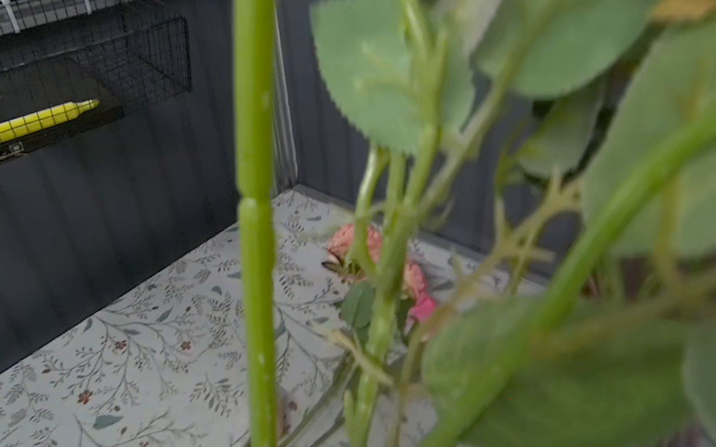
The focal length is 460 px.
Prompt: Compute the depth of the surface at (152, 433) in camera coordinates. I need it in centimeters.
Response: I'd estimate 45.4 cm.

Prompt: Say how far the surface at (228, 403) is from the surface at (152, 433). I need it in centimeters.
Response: My estimate is 8.4 cm.

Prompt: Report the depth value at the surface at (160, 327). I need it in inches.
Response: 22.8 in from the camera.

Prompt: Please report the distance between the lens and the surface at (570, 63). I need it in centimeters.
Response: That's 10.5 cm.

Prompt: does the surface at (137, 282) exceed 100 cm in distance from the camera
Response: no

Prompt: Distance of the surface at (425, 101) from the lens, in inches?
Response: Close to 4.1 in.

